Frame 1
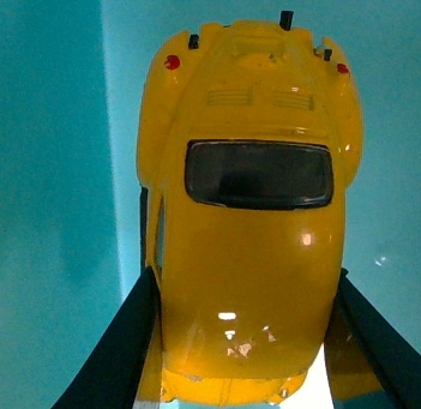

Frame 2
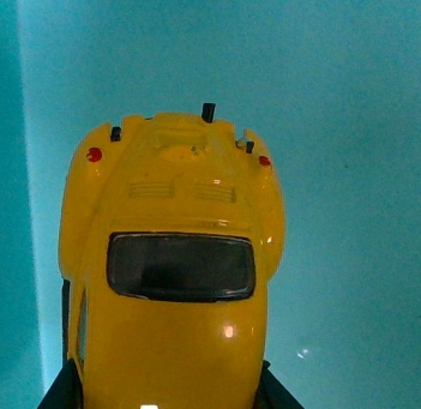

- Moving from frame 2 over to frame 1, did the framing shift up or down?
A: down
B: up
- A
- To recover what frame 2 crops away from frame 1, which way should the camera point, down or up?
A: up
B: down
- B
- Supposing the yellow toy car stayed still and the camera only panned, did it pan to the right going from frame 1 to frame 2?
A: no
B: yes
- B
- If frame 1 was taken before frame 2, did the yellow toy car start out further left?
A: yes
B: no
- B
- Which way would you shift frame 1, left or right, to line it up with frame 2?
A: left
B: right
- A
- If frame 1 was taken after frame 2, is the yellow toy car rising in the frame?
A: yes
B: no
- A
